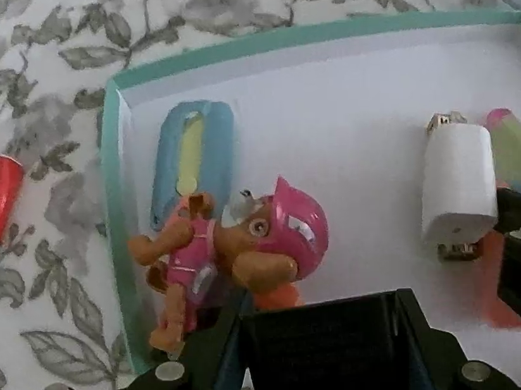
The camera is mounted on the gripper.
| the white charger cube at x=458, y=182 len (metres) | 0.052 |
| the black power adapter at x=333, y=385 z distance from camera (metres) | 0.090 |
